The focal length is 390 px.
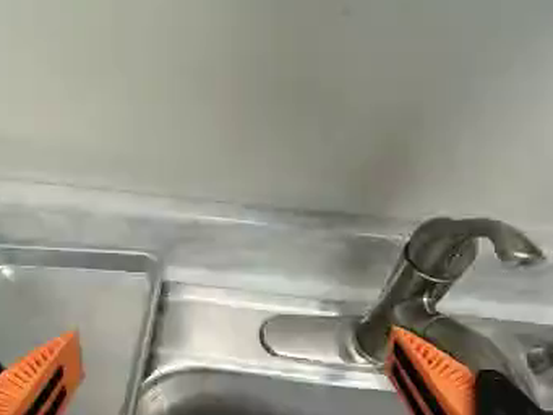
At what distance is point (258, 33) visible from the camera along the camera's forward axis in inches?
12.44

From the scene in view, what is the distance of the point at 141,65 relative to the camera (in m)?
0.333

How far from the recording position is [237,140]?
38.5 centimetres

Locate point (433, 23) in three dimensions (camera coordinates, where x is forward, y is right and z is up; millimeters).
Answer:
(311, 112, 132)

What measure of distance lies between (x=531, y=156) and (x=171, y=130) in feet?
1.107

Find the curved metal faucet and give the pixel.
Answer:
(435,261)

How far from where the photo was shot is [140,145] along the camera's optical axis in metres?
0.391

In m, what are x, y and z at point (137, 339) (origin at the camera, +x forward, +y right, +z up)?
(0.400, -0.154, -0.146)

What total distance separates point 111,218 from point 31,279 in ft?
0.459

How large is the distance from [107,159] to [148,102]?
0.089 meters

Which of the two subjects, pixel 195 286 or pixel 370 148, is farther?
pixel 195 286

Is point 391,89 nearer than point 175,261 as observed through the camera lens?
Yes

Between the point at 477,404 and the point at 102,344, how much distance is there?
38.1cm

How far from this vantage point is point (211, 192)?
0.432m

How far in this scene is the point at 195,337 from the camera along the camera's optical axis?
1.375 ft

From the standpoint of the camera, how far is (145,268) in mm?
459

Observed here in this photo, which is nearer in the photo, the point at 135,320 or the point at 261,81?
the point at 261,81

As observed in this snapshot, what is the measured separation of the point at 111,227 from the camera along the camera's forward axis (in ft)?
1.431

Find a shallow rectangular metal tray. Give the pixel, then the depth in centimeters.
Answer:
[52,299], 42.9 centimeters
